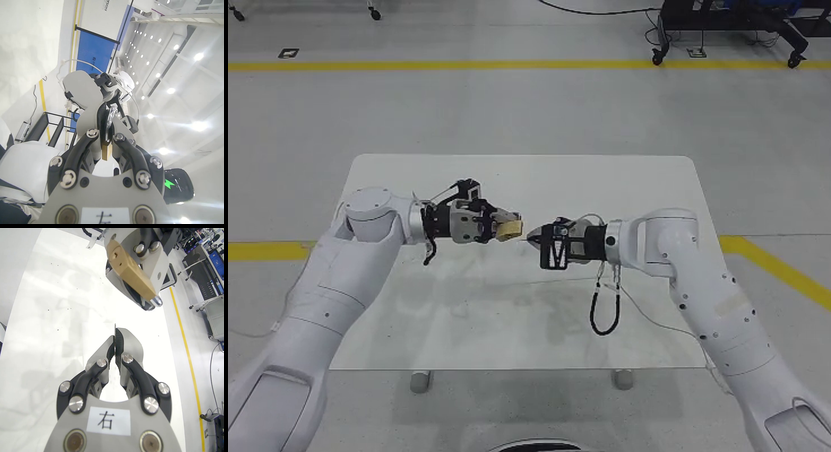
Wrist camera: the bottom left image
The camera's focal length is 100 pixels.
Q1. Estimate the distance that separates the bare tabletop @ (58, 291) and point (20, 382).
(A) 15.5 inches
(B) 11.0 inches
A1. (B)

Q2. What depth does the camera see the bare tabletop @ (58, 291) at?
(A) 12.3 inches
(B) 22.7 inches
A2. (A)

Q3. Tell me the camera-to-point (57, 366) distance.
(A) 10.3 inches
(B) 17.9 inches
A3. (A)

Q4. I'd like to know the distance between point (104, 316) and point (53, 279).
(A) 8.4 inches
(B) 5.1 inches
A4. (A)

